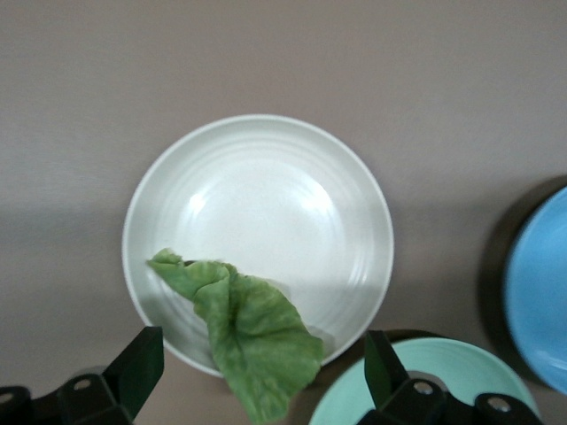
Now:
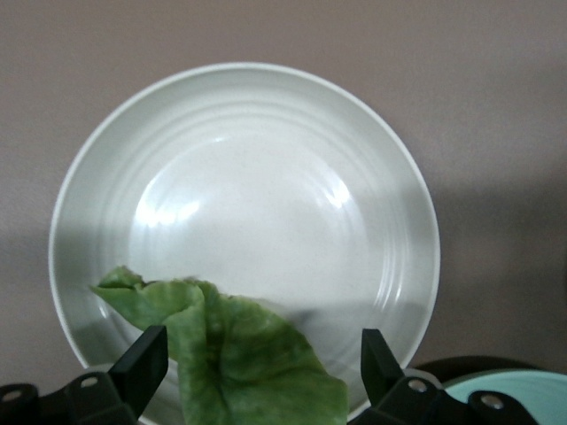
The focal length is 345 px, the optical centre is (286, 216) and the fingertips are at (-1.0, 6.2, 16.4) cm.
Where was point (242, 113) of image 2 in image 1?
[266, 146]
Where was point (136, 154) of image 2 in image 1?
[187, 168]
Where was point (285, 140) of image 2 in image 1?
[294, 168]
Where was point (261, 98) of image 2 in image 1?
[281, 138]
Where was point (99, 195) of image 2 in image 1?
[158, 196]
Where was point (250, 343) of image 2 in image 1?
[259, 308]
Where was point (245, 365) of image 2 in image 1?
[254, 323]
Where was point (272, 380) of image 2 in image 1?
[273, 334]
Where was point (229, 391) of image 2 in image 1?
[243, 340]
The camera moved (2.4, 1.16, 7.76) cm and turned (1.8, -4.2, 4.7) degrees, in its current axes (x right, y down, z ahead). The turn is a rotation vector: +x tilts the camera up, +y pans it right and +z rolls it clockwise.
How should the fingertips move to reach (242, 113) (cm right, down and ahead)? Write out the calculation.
In image 1: (266, 146)
Lens distortion: small
Without the rotation = (266, 146) rotated by (-1.8, 4.2, -4.7) degrees = (286, 158)
Disparity in y = 158 - 113 = 45 px
Pixels from centre = 158 - 216 = -58 px
Depth = (focal length * move down - pixels from centre * move ahead) / disparity = (345 * 1.16 - (-58) * 7.76) / 45 = (400.2 - (-450.08)) / 45 = 850.28 / 45 = 18.9 cm
Right of the camera = (x - centre x) * depth / focal length = (242 - 286) * 18.9 / 345 = -2.4 cm
Down from the camera = (y - centre y) * depth / focal length = (113 - 216) * 18.9 / 345 = -5.6 cm
From the fingertips = (right, down, depth) - fingertips = (-2.4, -5.6, 18.9) - (-1.0, 6.2, 16.4) = (-1.4, -11.8, 2.5) cm
If I closed now, would that point be between the fingertips? no
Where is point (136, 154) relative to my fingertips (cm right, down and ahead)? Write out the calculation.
In image 1: (187, 168)
Lens distortion: small
Without the rotation = (187, 168) rotated by (-1.8, 4.2, -4.7) degrees = (211, 187)
Disparity in x = 211 - 136 = 75 px
Pixels from centre = 211 - 286 = -75 px
Depth = (focal length * move right - pixels from centre * move ahead) / disparity = (345 * 2.4 - (-75) * 7.76) / 75 = (828 - (-582)) / 75 = 1410 / 75 = 18.8 cm
Right of the camera = (x - centre x) * depth / focal length = (136 - 286) * 18.8 / 345 = -8.2 cm
Down from the camera = (y - centre y) * depth / focal length = (154 - 216) * 18.8 / 345 = -3.4 cm
From the fingertips = (right, down, depth) - fingertips = (-8.2, -3.4, 18.8) - (-1.0, 6.2, 16.4) = (-7.2, -9.6, 2.4) cm
If I closed now, would that point be between the fingertips? no
